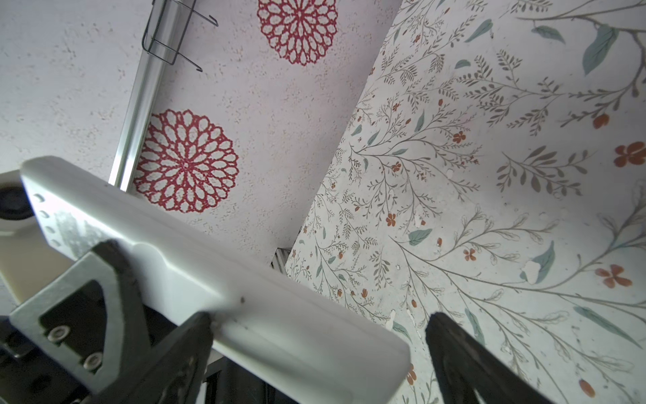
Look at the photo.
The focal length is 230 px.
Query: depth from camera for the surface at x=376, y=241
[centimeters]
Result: 33.0
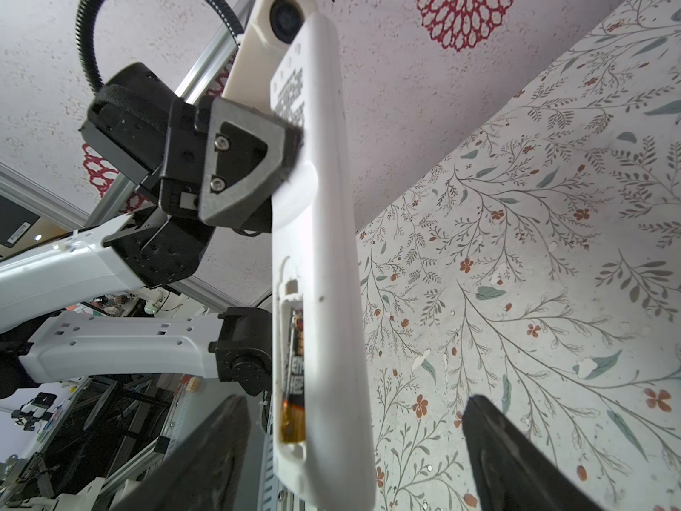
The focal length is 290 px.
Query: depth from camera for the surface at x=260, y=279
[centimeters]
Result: 73.9
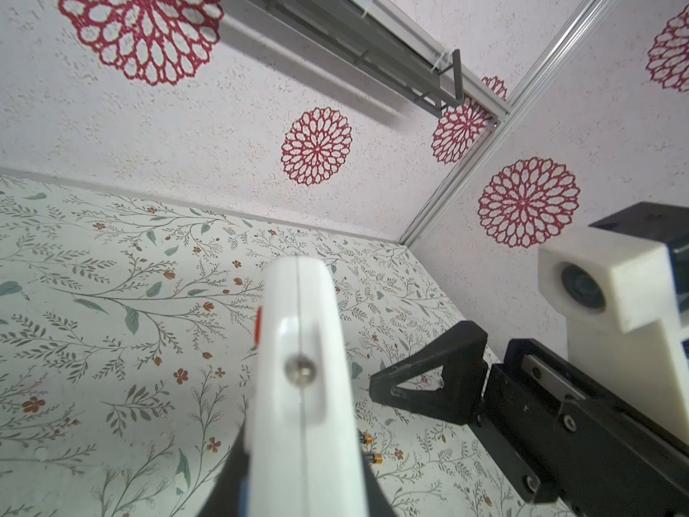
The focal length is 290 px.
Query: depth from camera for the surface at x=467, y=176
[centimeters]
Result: 89.0
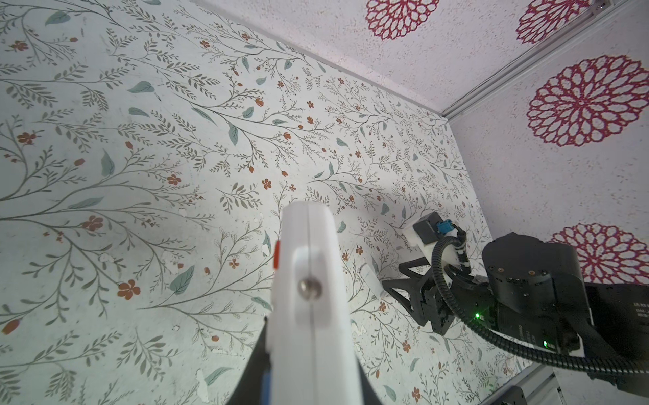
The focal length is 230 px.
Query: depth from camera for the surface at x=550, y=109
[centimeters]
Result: 63.0
